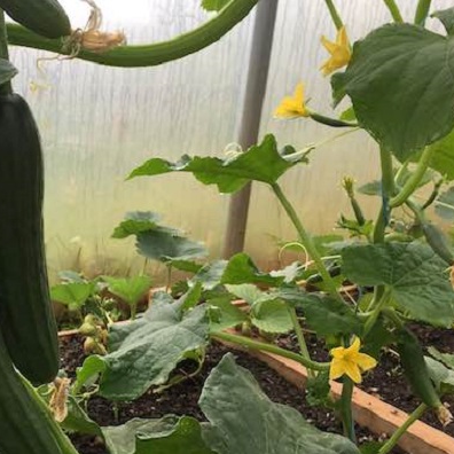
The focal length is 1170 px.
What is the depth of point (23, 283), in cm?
71.0
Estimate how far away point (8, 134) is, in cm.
69.1
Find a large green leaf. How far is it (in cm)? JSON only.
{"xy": [231, 166], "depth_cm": 118.9}
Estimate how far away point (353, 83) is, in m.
0.889
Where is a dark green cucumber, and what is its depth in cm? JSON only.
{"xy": [12, 229], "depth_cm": 70.1}
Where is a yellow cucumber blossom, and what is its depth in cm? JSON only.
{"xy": [336, 53], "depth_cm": 98.1}
